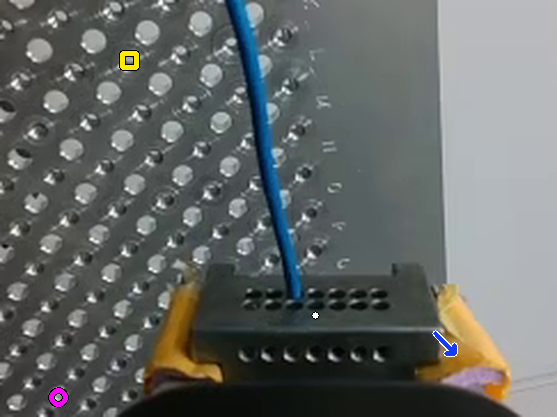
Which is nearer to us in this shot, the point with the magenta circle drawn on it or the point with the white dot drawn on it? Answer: The point with the white dot drawn on it
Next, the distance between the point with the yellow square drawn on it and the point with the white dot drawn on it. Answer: Roughly 18.2 cm
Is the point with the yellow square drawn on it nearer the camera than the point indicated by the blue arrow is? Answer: No
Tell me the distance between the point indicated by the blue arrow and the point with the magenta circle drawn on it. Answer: Roughly 27.0 cm
